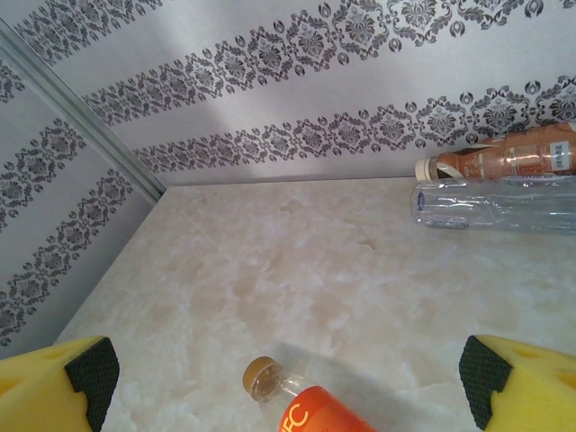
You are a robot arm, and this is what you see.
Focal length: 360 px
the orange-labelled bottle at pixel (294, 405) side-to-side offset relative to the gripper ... 0.005 m to the right.
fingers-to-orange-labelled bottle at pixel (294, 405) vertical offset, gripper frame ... 0.195 m down.
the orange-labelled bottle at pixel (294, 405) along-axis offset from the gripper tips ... 0.129 m.
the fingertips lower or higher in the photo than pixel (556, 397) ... Higher.
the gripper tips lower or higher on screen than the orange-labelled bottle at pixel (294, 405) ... Higher.
